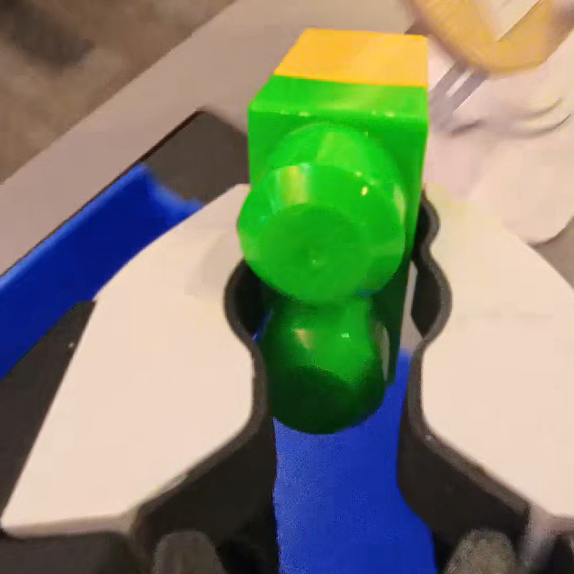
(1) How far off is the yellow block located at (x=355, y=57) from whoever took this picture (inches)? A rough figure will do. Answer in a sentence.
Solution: The distance from the camera to the yellow block located at (x=355, y=57) is 4 inches.
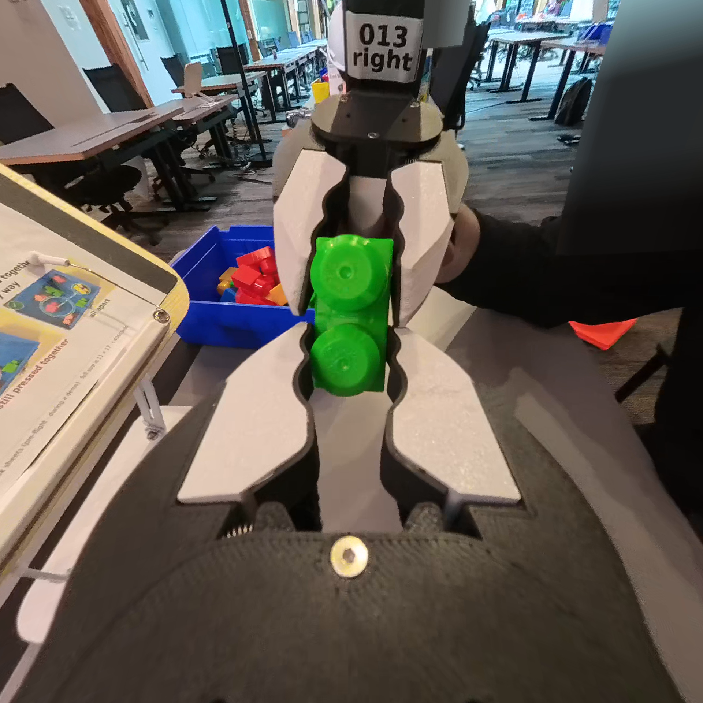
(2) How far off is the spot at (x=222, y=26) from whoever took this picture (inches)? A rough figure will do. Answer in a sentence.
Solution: The distance from the camera to the spot at (x=222, y=26) is 196 inches.
